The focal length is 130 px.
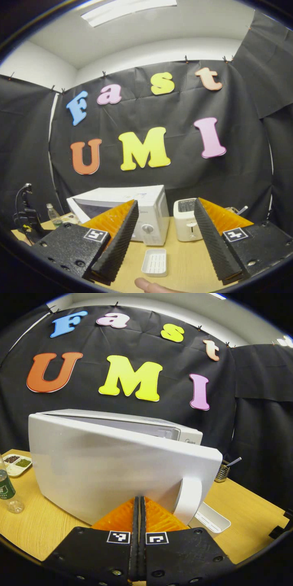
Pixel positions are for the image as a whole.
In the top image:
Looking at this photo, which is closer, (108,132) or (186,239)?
(186,239)

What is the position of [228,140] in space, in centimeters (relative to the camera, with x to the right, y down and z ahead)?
(55.0, -4.5, 75.0)

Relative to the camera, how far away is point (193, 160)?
2.601ft

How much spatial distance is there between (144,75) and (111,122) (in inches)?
22.37

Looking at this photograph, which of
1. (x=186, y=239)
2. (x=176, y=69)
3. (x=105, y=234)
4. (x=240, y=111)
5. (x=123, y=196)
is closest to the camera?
(x=105, y=234)

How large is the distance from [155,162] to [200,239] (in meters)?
0.604

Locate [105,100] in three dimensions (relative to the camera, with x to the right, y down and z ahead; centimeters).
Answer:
(-37.0, -45.2, 104.2)

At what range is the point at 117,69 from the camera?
1.170 metres

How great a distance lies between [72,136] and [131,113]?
0.576 metres

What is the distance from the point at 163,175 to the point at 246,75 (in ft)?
3.719

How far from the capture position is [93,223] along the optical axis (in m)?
0.087

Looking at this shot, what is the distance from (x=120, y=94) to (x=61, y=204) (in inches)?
46.42

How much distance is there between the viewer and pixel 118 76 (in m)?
1.077

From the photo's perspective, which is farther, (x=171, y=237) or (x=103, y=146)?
(x=103, y=146)

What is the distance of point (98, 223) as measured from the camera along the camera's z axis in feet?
0.292

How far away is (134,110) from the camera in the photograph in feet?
3.201

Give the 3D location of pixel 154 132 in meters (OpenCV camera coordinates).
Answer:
(0.055, -0.112, 0.914)

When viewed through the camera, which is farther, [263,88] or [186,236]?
[263,88]

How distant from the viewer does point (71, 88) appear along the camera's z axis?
1132 mm

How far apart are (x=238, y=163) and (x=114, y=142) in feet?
2.969

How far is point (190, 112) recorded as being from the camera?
85.4cm

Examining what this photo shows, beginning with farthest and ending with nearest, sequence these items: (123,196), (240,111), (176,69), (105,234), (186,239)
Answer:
(176,69) → (240,111) → (123,196) → (186,239) → (105,234)

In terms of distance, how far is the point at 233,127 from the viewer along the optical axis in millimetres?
759
